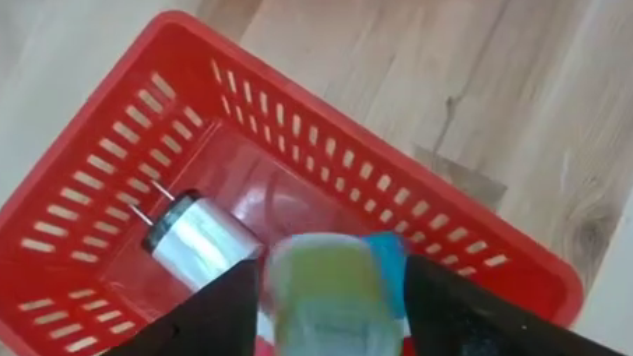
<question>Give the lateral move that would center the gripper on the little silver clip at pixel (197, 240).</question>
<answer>left by 4.4 centimeters</answer>
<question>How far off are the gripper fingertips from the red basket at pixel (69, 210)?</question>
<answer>around 10.4 centimeters</answer>
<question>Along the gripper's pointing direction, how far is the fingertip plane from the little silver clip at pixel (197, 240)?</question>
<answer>around 4.5 centimeters</answer>
